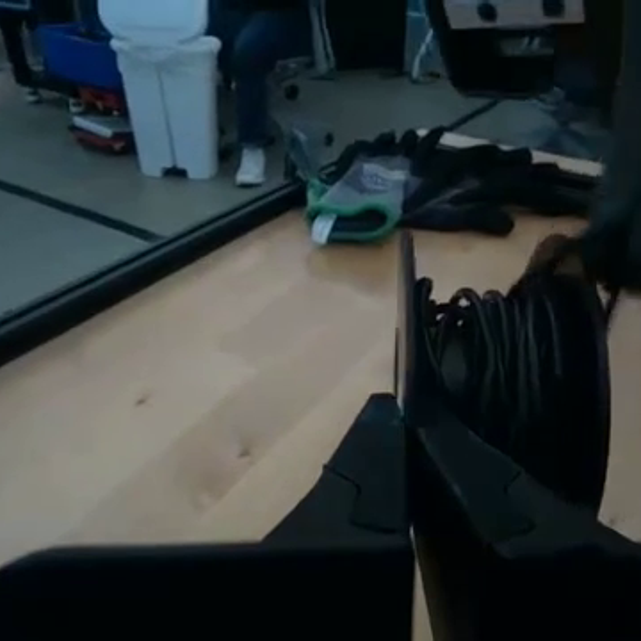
Along the line the hand is pointing, how far ahead of the fingertips does the wound turns at (526,365) lie? -> 2 centimetres
Work out how much the end effector should move sideways and vertically to point at the wound turns at (526,365). -> Right: 3 centimetres, then up: 0 centimetres
